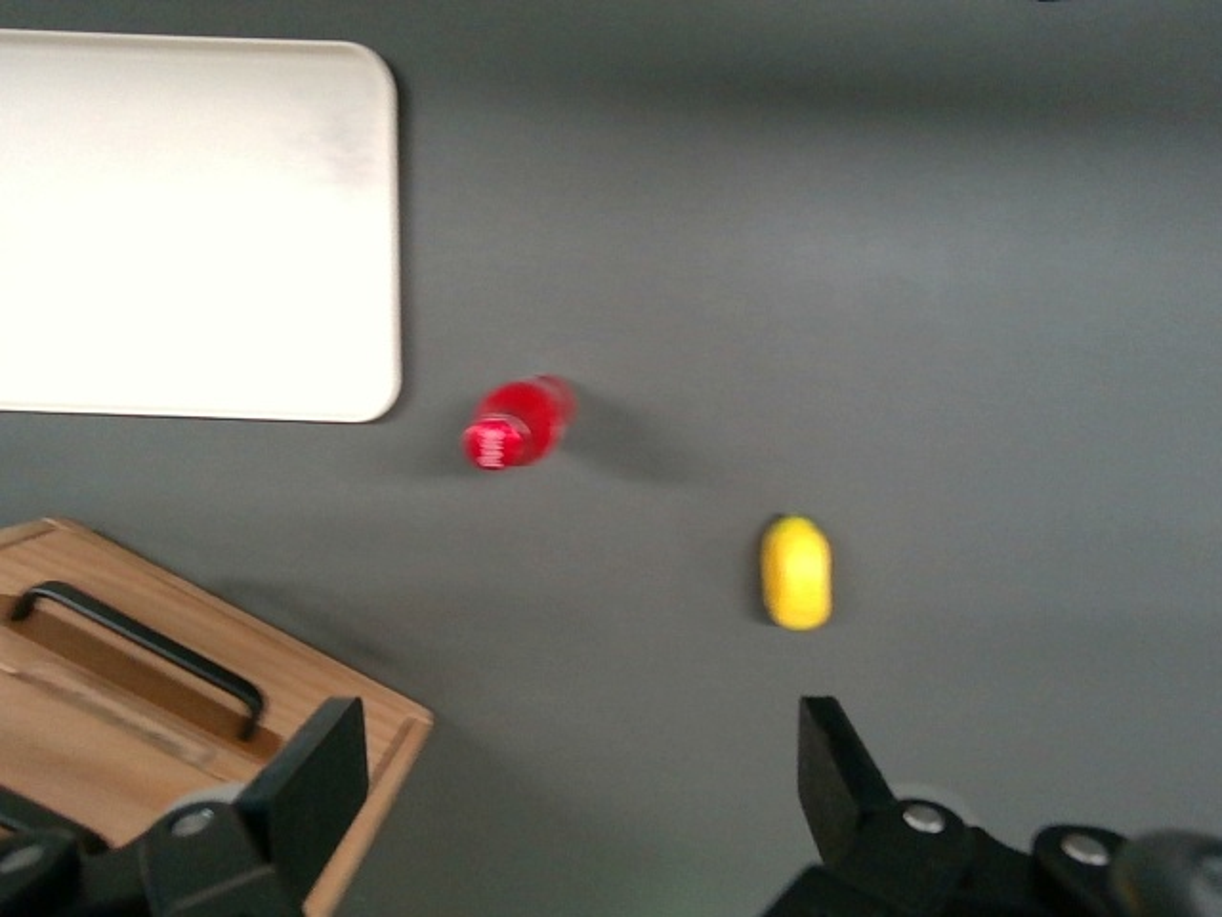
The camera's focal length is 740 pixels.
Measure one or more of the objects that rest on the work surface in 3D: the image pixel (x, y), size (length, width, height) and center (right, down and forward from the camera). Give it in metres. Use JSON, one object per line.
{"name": "red bottle", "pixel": [518, 423], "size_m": [0.046, 0.041, 0.183], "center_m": [-0.051, -0.032, 0.470]}
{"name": "yellow capsule-shaped object", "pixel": [795, 556], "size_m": [0.079, 0.048, 0.052], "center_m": [0.135, 0.083, 0.554]}

